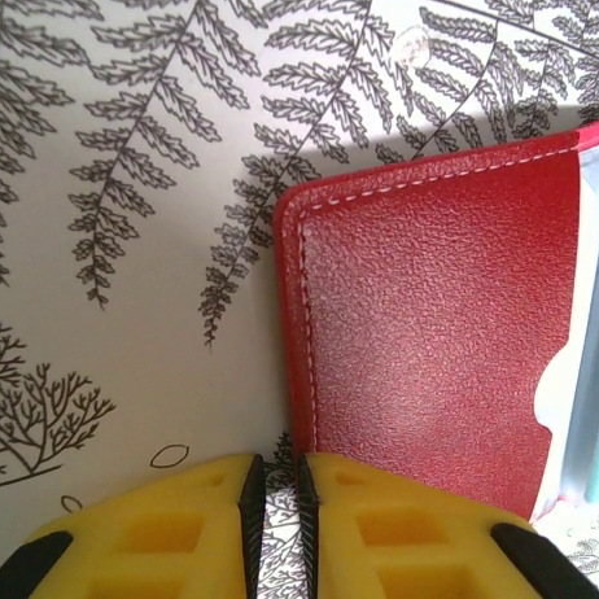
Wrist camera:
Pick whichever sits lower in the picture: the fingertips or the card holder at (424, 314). The fingertips.
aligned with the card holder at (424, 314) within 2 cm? Nope.
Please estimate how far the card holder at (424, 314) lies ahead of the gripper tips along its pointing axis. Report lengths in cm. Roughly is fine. Roughly 1 cm.
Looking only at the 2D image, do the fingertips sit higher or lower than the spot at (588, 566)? Higher.
